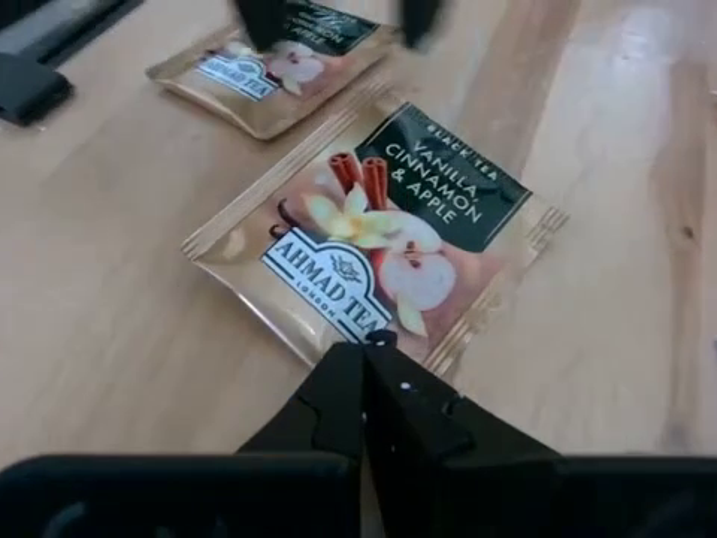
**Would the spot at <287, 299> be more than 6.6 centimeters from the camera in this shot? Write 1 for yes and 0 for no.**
1

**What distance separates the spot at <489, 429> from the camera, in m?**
0.067

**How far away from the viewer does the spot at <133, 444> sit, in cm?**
11.7

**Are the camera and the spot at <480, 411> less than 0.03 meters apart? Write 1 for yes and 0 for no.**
0

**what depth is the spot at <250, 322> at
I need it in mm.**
133

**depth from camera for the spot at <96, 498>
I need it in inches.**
1.3

